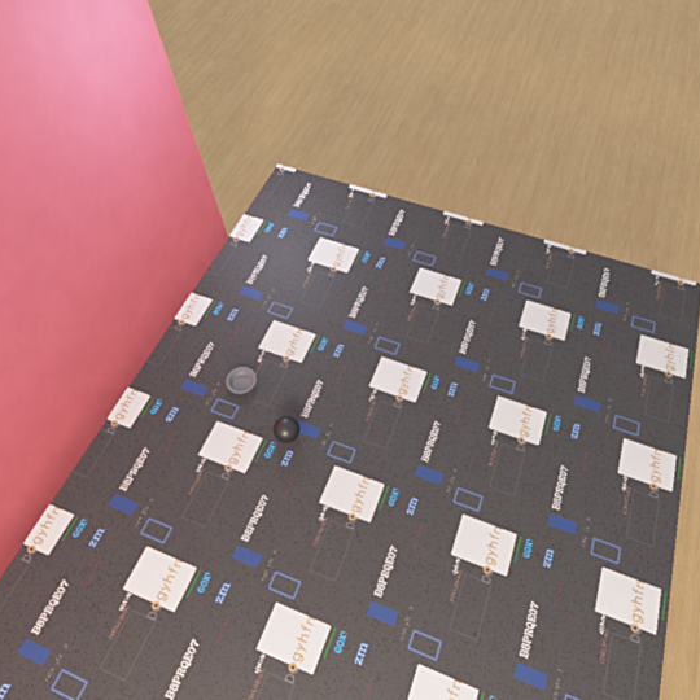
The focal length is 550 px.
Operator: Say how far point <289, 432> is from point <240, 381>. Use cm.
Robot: 15
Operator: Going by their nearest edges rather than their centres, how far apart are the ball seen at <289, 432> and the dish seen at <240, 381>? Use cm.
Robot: 8
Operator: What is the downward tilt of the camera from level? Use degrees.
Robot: 61
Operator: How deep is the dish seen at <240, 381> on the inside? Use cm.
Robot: 1
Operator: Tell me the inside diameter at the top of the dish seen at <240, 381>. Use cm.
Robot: 4
